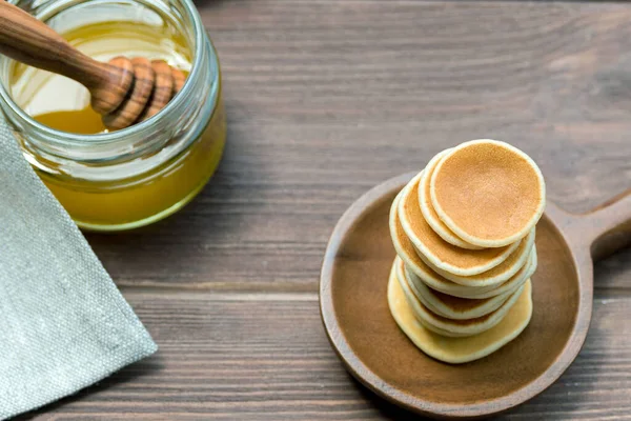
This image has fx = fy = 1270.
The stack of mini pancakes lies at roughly 45.4 centimetres from the camera.
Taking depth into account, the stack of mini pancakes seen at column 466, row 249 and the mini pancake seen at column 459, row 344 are 6.3 centimetres apart.
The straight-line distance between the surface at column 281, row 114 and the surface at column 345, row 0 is 6.7 centimetres.
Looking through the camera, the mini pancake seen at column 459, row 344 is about 50.4 centimetres away.
